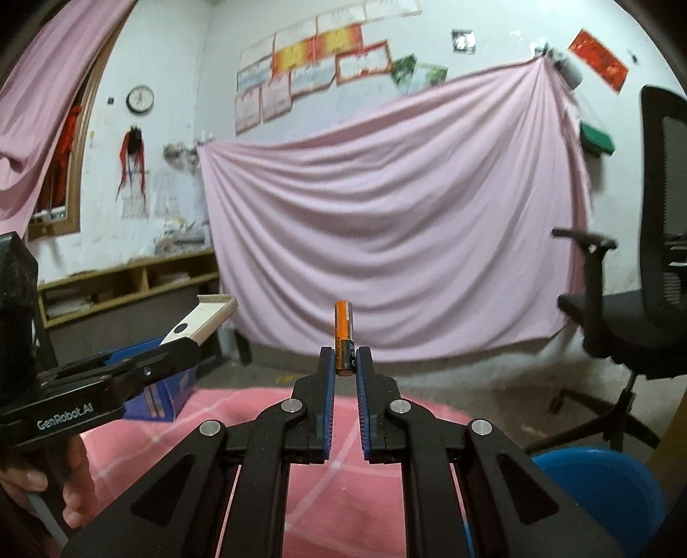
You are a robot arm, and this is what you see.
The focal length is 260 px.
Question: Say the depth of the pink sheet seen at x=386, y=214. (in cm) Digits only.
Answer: 94

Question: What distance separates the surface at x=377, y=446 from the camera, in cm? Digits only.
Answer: 7

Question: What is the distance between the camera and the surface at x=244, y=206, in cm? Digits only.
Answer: 117

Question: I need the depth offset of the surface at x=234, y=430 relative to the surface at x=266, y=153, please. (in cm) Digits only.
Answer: -101

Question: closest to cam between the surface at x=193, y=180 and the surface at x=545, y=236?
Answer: surface at x=545, y=236

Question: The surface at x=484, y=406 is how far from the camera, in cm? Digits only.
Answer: 86

